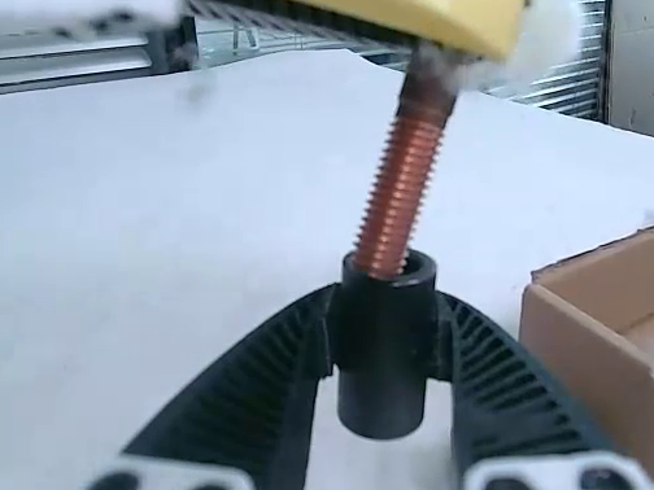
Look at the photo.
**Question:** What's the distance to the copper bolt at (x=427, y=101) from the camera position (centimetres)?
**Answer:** About 9.4 centimetres.

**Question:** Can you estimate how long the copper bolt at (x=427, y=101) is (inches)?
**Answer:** About 1.5 inches, I think.

